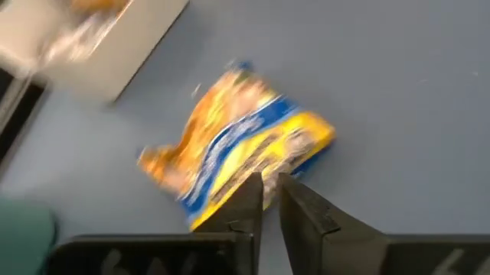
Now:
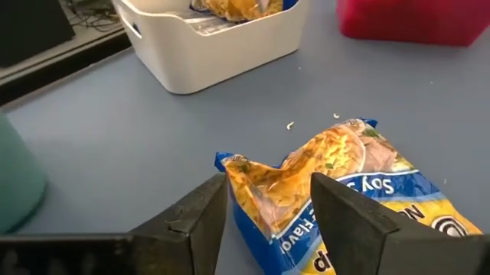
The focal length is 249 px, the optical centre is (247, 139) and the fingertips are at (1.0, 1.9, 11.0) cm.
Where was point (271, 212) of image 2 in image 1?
[179, 180]
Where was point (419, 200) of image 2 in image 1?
[278, 123]
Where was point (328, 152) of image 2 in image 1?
[208, 116]
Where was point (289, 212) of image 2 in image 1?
[192, 173]
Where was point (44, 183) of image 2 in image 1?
[50, 212]
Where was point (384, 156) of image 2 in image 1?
[253, 96]
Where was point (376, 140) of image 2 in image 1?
[247, 82]
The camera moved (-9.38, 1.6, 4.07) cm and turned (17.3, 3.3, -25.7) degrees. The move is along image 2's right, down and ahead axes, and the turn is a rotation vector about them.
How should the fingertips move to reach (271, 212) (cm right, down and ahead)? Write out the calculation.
Match in image 1: (179, 180)
Lens distortion: small
With the camera's turn undone = (179, 180) rotated by (-17.3, -3.3, 25.7) degrees = (127, 220)
Parallax in x = 127 - 271 = -144 px
Pixels from centre = 127 - 247 = -120 px
Depth = (focal length × move right - pixels from centre × move ahead) / parallax = (249 × (-9.38) - (-120) × 4.07) / (-144) = (-2335.62 - (-488.4)) / (-144) = -1847.22 / (-144) = 12.8 cm
Right of the camera = (x - centre x) × depth / focal length = (271 - 247) × 12.8 / 249 = 1.2 cm
Down from the camera = (y - centre y) × depth / focal length = (212 - 139) × 12.8 / 249 = 3.8 cm
Offset = (right, down, depth) - fingertips = (1.2, 3.8, 12.8) - (1.0, 1.9, 11.0) = (0.2, 1.9, 1.8) cm
Between the fingers? no
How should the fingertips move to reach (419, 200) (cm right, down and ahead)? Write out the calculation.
Match in image 1: (278, 123)
Lens distortion: small
With the camera's turn undone = (278, 123) rotated by (-17.3, -3.3, 25.7) degrees = (252, 209)
Parallax in x = 252 - 419 = -167 px
Pixels from centre = 252 - 247 = 5 px
Depth = (focal length × move right - pixels from centre × move ahead) / parallax = (249 × (-9.38) - 5 × 4.07) / (-167) = (-2335.62 - 20.35) / (-167) = -2355.97 / (-167) = 14.1 cm
Right of the camera ≈ 9.9 cm
Down from the camera ≈ 3.5 cm
Offset = (right, down, depth) - fingertips = (9.9, 3.5, 14.1) - (1.0, 1.9, 11.0) = (8.9, 1.6, 3.1) cm
Between the fingers? no
